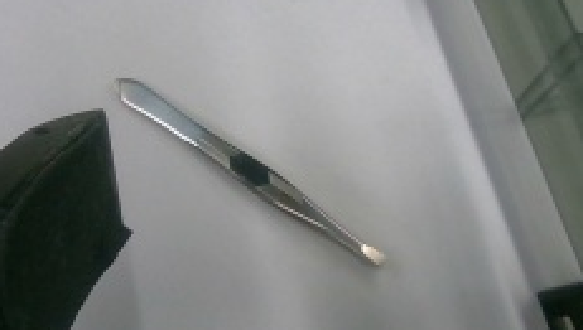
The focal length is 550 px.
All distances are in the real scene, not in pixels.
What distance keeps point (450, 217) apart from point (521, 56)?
0.145 ft

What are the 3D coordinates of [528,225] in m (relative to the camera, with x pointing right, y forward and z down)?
(0.061, 0.140, 0.016)

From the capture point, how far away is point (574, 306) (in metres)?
0.12

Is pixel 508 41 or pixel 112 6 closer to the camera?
pixel 508 41

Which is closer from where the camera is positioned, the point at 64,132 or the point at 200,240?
the point at 64,132

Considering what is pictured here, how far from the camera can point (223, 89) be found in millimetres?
154

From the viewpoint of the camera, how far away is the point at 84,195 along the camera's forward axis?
3.39 inches

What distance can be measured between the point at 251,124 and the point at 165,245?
39 millimetres

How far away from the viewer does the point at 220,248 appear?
143mm

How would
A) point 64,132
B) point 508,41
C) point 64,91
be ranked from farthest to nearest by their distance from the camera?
1. point 64,91
2. point 508,41
3. point 64,132

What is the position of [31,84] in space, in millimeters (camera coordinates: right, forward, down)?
(-74, 159, -23)

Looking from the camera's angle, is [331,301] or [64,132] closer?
[64,132]

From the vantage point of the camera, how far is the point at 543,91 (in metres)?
0.13

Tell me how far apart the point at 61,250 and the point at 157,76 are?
86 millimetres

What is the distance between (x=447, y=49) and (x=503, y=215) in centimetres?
4.9

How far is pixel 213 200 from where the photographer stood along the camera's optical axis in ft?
0.48

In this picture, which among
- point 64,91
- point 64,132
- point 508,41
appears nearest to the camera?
point 64,132

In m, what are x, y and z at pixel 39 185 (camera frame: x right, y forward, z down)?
(-0.033, 0.073, 0.003)

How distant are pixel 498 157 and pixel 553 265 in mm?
31

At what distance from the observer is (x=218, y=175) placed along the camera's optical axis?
0.487 ft

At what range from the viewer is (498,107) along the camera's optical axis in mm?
148

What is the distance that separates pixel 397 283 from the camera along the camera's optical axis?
0.14 metres

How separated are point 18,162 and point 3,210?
1.2 centimetres
